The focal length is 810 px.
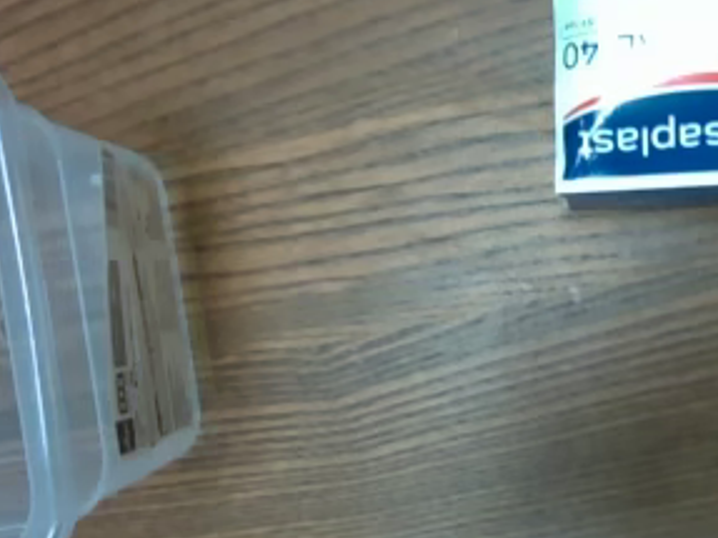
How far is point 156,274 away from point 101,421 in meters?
0.064

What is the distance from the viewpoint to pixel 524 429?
0.267 meters

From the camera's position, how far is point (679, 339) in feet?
0.830

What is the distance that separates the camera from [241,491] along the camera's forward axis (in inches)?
11.65

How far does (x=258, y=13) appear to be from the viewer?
296 millimetres

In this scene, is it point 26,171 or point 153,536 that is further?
point 153,536

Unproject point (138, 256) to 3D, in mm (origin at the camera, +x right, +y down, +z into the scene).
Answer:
(-66, -3, 257)

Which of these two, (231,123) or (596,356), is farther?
(231,123)

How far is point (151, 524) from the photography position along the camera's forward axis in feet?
1.004

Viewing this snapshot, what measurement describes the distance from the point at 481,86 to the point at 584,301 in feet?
0.262

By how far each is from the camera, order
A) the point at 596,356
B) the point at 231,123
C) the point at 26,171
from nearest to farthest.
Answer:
the point at 26,171
the point at 596,356
the point at 231,123

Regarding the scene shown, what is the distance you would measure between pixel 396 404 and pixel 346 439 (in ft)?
0.073

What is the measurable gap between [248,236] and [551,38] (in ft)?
0.409

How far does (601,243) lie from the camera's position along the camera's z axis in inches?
10.27

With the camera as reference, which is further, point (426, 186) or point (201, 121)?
point (201, 121)

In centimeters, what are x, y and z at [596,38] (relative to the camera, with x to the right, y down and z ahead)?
(6.7, -6.4, 22.3)

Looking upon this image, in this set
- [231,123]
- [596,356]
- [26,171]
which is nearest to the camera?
[26,171]

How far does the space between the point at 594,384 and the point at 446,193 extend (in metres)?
0.081

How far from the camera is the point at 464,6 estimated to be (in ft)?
0.903

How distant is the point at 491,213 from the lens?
0.890 ft

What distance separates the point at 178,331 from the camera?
284 mm

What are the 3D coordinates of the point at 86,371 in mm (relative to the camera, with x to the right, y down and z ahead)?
(-69, 26, 214)

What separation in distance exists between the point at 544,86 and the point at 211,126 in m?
0.119
